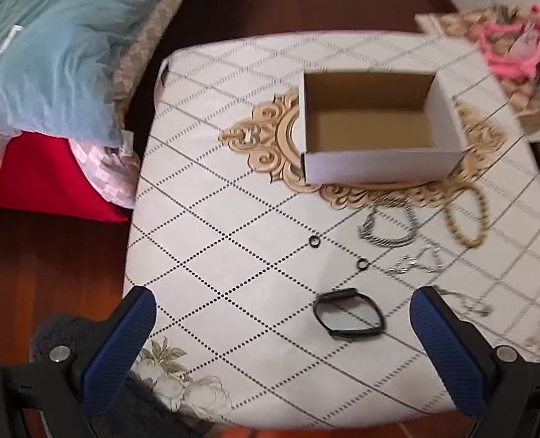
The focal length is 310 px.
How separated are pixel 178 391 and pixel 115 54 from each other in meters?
0.548

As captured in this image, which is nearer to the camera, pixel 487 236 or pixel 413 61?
pixel 487 236

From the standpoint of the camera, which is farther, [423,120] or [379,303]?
[423,120]

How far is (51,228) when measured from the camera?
0.948 m

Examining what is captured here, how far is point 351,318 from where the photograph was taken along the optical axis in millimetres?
305

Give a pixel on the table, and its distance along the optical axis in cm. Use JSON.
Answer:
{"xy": [228, 208], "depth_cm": 36.9}

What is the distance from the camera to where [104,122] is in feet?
1.404

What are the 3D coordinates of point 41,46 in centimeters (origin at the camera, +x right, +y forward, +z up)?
(-38.9, 34.9, 27.7)

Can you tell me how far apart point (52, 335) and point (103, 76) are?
1.294 feet

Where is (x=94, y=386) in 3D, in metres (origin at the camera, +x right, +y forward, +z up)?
(-0.048, 0.065, -0.047)

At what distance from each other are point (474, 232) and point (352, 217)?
0.156 m

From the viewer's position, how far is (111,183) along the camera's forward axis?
53.4 centimetres

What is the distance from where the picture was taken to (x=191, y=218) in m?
0.370

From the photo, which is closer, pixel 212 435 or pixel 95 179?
pixel 212 435

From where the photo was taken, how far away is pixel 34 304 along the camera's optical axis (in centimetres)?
85.3

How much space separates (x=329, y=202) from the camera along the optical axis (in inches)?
13.93

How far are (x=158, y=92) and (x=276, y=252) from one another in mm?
358

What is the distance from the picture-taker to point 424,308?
9.9 centimetres
